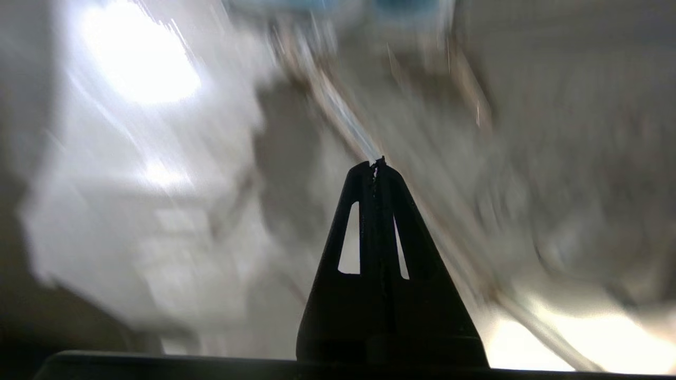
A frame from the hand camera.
pixel (58, 180) or pixel (204, 322) in front - pixel (58, 180)
pixel (76, 331) depth value - 0.496m
Euclidean pixel (498, 183)–pixel (232, 268) - 0.504m
